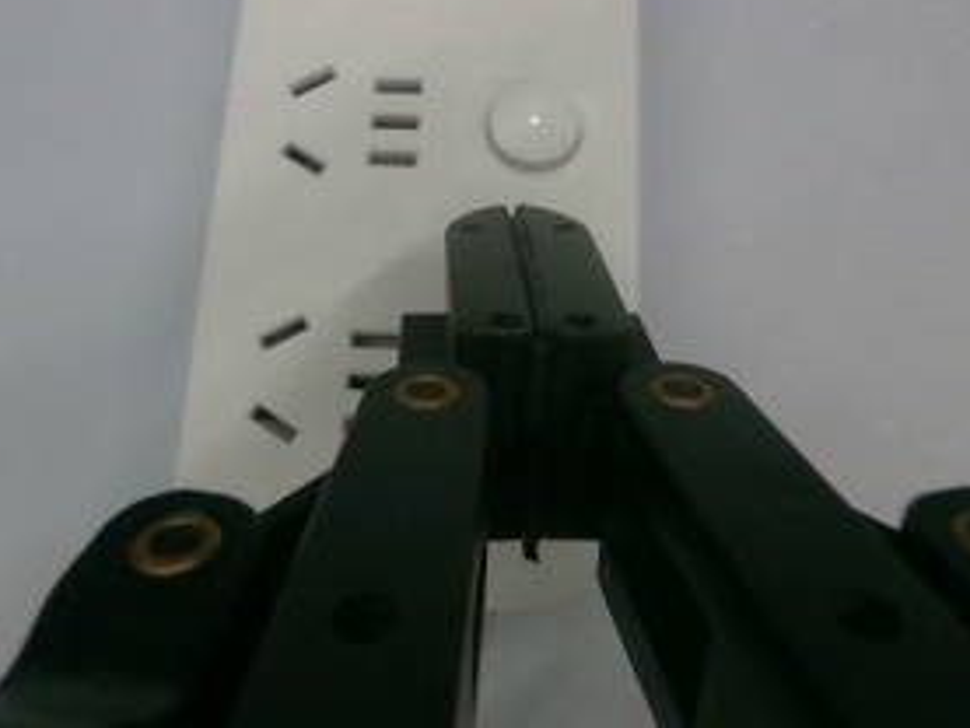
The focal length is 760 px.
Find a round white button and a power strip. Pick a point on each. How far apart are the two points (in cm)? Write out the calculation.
Round white button: at (534, 117), depth ≈ 12.4 cm
Power strip: at (435, 96), depth ≈ 12.7 cm
Difference across the image ≈ 1.7 cm
Depth difference = 12.7 - 12.4 = 0.3 cm
Straight-line distance = √(difference across the image² + depth difference²) = √(1.7² + 0.3²) = 1.7 cm
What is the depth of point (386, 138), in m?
0.13
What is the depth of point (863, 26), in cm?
15.9
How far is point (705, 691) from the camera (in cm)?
6.0
